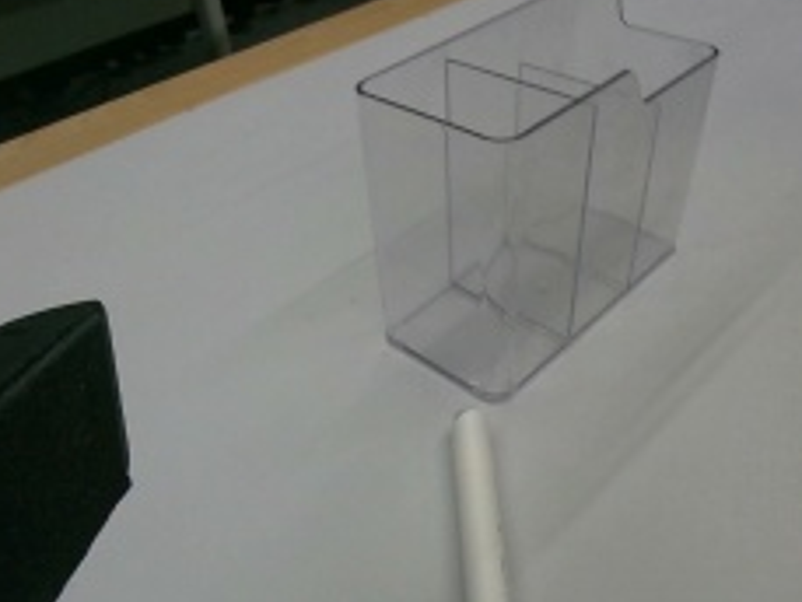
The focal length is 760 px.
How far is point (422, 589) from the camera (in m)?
0.223
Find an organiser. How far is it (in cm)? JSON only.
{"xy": [530, 222], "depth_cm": 22.9}
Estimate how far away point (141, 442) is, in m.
0.272
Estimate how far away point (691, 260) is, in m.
0.331
